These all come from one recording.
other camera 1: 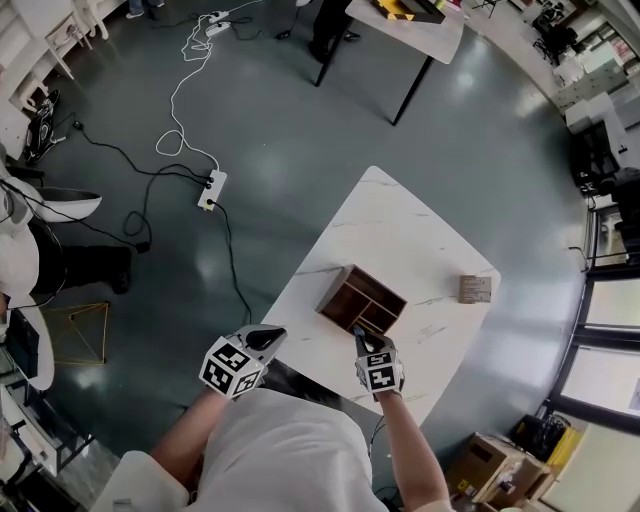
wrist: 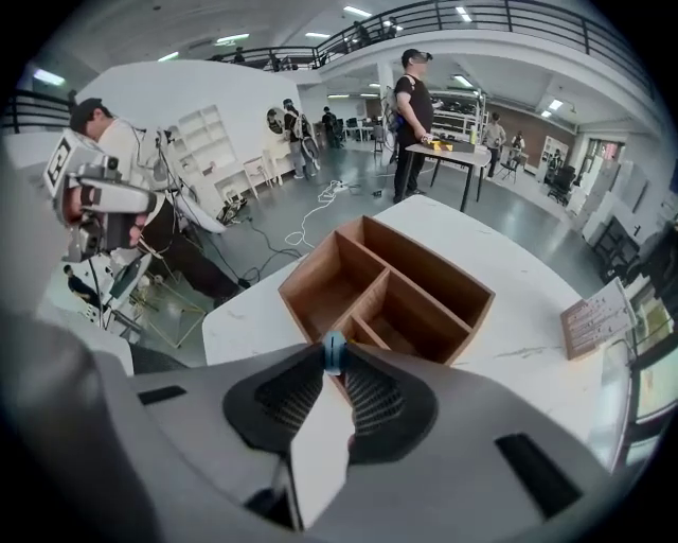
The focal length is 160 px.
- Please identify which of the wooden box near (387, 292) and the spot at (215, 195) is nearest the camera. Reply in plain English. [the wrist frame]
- Of the two, the wooden box near (387, 292) and the spot at (215, 195), the one nearest the camera is the wooden box near (387, 292).
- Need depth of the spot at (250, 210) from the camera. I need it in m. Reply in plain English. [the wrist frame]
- In camera coordinates, the spot at (250, 210) has a depth of 2.42 meters.
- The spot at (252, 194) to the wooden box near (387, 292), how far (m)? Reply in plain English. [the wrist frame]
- As the crow flies, the spot at (252, 194) to the wooden box near (387, 292) is 3.64 meters.
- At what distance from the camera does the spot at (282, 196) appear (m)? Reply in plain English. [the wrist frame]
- The distance between the lens and the spot at (282, 196) is 2.54 meters.
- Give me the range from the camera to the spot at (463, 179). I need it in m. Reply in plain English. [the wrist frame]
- From the look of it, the spot at (463, 179) is 2.29 meters from the camera.
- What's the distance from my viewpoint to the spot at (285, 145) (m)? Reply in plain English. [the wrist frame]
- From the look of it, the spot at (285, 145) is 2.85 meters from the camera.
